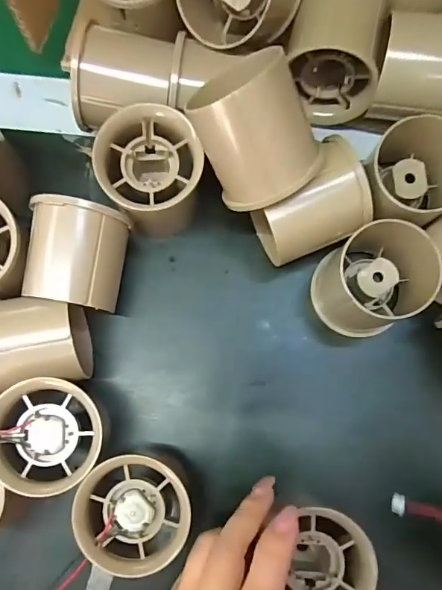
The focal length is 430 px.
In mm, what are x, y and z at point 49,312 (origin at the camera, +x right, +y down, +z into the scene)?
(-95, 11, 236)

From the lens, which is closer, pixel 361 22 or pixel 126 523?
pixel 126 523

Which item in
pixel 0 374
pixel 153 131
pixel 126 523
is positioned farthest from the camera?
pixel 153 131

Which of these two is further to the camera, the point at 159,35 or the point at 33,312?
the point at 159,35

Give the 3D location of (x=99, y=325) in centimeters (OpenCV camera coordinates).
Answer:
(-7.6, 2.0, 26.6)

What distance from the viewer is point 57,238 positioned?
229 mm

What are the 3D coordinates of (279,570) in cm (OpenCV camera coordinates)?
(2.3, 10.8, 15.6)

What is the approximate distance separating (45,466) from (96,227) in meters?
0.123

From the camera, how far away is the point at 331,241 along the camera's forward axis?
0.790 feet

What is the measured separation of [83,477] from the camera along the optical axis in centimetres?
19.4

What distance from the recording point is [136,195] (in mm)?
242

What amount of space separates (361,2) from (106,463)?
271mm

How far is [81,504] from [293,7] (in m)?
0.284

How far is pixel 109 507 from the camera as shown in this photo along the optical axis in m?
0.198

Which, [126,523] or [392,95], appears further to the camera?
[392,95]

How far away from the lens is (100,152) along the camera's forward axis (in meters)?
0.232

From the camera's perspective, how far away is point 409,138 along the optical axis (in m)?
0.266

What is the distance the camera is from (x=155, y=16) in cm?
25.9

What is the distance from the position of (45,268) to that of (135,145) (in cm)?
8.0

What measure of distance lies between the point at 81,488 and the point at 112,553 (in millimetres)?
37

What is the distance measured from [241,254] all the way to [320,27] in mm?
121

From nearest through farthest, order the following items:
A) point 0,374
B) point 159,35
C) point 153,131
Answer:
1. point 0,374
2. point 153,131
3. point 159,35

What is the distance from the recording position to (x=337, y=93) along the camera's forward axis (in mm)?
275
